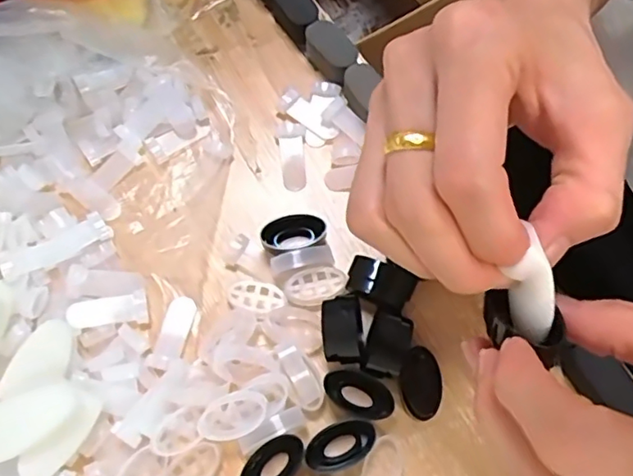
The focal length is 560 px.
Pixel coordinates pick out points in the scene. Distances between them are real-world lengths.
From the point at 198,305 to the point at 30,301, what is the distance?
8.4 cm

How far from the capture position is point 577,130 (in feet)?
0.559

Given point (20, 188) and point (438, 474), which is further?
point (20, 188)

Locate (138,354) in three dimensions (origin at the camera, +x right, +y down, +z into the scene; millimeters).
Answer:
(-89, 58, 282)

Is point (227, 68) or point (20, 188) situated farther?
point (227, 68)

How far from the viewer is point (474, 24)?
15.6cm

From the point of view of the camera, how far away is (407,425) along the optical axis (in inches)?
10.81

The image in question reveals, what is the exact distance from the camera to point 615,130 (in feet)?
0.551

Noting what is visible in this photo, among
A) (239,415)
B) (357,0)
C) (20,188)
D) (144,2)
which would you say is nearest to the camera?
(239,415)

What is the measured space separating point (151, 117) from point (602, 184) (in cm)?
24.9

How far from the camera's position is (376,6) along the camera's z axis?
1115mm

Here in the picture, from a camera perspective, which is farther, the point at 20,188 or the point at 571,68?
the point at 20,188

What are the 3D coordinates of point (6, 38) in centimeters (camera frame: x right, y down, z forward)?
(-15.3, -9.8, 27.7)

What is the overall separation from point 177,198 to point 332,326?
11.5 centimetres

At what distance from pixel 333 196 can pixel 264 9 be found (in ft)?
0.455

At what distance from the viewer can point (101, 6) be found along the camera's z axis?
33.0 cm

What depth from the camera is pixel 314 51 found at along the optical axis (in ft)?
1.096

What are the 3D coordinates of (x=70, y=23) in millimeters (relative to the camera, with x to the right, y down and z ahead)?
(-125, -109, 285)

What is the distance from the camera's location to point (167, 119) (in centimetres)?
32.8

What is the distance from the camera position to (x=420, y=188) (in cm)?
16.5

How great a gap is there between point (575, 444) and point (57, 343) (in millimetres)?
234

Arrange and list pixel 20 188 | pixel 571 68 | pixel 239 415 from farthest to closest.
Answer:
pixel 20 188, pixel 239 415, pixel 571 68

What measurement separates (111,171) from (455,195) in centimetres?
23.0
